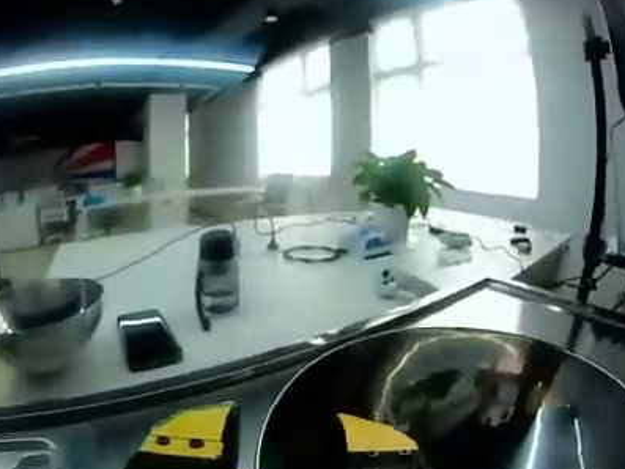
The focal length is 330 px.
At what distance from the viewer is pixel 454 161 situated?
2.854 meters

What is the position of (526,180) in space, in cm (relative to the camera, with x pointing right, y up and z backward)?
(178.2, 48.1, -233.6)

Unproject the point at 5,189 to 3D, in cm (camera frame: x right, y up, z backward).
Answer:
(-448.3, 80.8, -334.9)

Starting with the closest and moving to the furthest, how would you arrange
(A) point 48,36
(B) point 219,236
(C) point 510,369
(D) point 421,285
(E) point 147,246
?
(C) point 510,369, (B) point 219,236, (D) point 421,285, (E) point 147,246, (A) point 48,36

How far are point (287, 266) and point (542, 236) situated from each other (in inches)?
55.44

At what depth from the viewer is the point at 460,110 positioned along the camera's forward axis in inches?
106.72

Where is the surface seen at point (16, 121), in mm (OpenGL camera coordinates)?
(-4411, 1885, -3374)

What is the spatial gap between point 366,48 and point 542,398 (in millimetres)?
3935

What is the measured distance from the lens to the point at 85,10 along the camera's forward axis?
203.8cm

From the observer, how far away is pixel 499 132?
2458 mm

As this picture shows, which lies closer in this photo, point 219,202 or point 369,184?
point 369,184

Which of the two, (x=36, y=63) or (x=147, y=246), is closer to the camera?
(x=147, y=246)

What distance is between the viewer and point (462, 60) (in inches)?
101.44

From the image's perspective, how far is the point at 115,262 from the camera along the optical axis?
805 millimetres

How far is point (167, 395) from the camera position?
0.811ft

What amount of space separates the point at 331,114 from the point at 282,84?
114.6 cm

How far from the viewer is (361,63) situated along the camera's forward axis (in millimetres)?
3447

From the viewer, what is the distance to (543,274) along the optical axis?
1.063 m

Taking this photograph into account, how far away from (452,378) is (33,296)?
50.9cm

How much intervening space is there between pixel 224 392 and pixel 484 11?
133.90 inches

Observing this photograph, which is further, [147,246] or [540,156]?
[540,156]

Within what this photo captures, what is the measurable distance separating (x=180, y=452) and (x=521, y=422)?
0.611ft

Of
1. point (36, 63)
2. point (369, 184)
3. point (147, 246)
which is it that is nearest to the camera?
point (147, 246)
